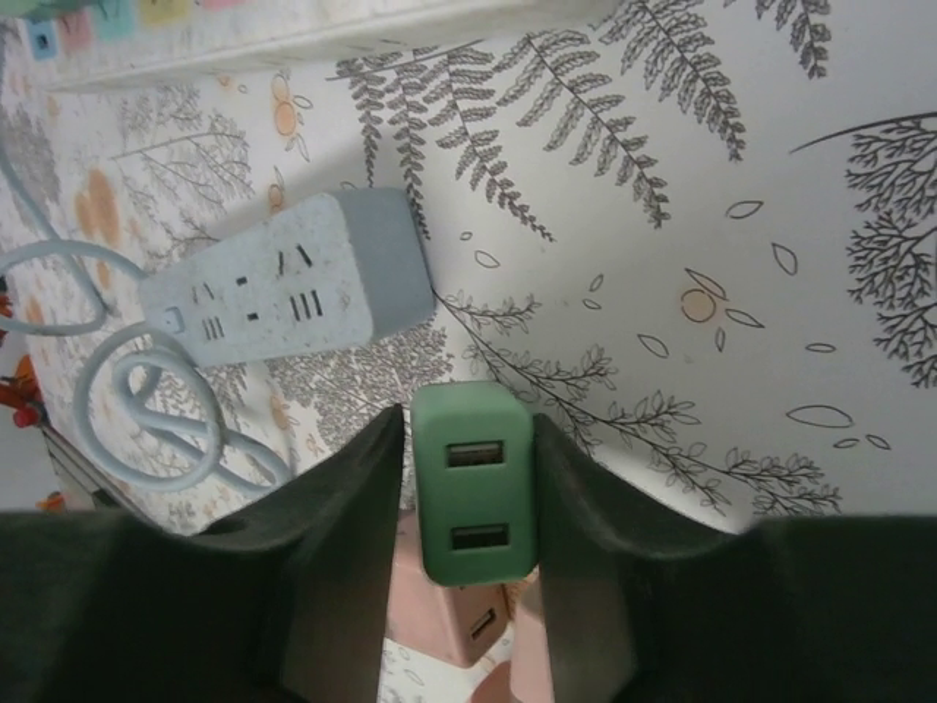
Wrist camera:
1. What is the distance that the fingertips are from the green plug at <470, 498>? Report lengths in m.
about 0.030m
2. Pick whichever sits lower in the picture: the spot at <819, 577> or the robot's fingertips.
the spot at <819, 577>
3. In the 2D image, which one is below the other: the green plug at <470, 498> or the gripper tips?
the green plug at <470, 498>
